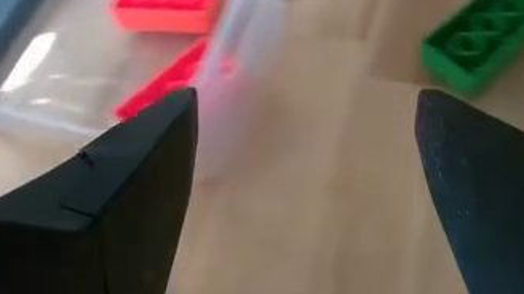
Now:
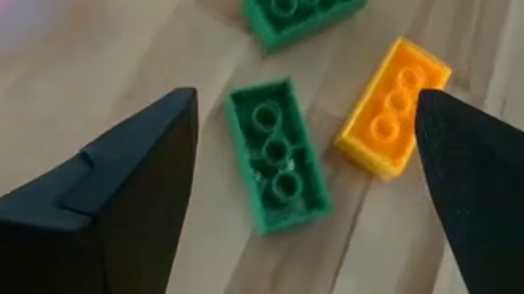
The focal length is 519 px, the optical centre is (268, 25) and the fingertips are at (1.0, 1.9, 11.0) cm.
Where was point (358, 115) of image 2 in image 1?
out of view
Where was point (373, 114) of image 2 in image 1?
out of view
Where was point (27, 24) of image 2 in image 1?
[224, 140]
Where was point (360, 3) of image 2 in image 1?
out of view
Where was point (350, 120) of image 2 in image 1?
out of view
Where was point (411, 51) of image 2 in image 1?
out of view
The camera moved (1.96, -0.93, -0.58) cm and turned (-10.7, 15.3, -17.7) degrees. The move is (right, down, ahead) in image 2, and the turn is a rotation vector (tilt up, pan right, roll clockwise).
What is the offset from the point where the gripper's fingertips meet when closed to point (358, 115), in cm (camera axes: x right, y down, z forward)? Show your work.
Match in image 1: out of view, so can't triangulate
Estimated depth ≈ 25.4 cm
Right of the camera = (x − centre x) × depth ÷ focal length = (358 − 268) × 25.4 ÷ 519 = 4.4 cm
Down from the camera = (y − centre y) × depth ÷ focal length = (115 − 25) × 25.4 ÷ 519 = 4.4 cm
Offset = (right, down, depth) − fingertips = (4.4, 4.4, 25.4) − (1.0, 1.9, 11.0) = (3.4, 2.5, 14.4) cm
Would closing now pinch that exact spot? no
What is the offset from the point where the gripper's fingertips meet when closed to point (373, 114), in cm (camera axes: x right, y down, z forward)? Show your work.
Match in image 1: out of view, so can't triangulate
Estimated depth ≈ 25.6 cm
Right of the camera = (x − centre x) × depth ÷ focal length = (373 − 268) × 25.6 ÷ 519 = 5.2 cm
Down from the camera = (y − centre y) × depth ÷ focal length = (114 − 25) × 25.6 ÷ 519 = 4.4 cm
Offset = (right, down, depth) − fingertips = (5.2, 4.4, 25.6) − (1.0, 1.9, 11.0) = (4.2, 2.5, 14.6) cm
Would closing now pinch that exact spot? no
